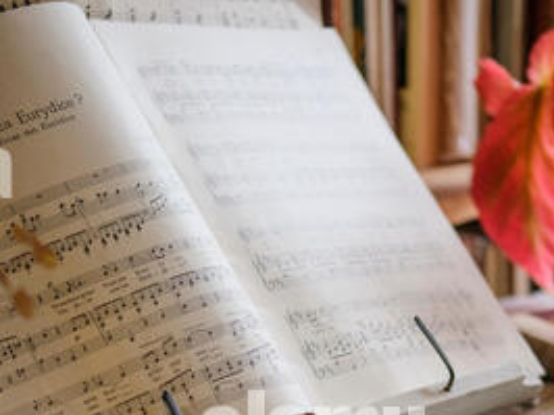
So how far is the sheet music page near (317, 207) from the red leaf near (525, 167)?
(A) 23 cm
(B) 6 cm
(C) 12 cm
A
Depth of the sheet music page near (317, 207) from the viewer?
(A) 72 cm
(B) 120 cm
B
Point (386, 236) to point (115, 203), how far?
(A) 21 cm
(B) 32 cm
A
